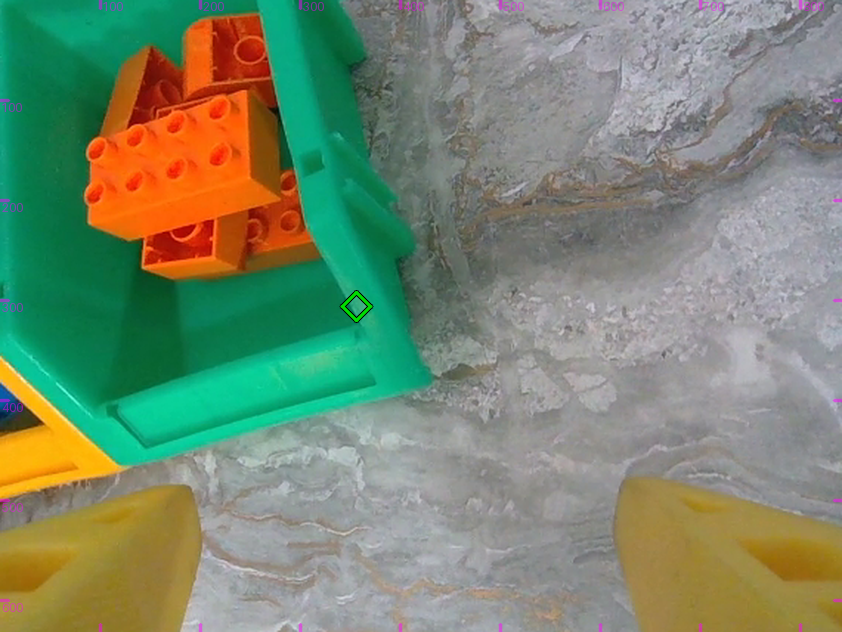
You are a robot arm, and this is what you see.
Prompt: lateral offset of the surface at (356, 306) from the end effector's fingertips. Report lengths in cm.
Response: 1.3 left

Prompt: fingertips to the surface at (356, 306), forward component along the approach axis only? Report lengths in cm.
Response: 7.3

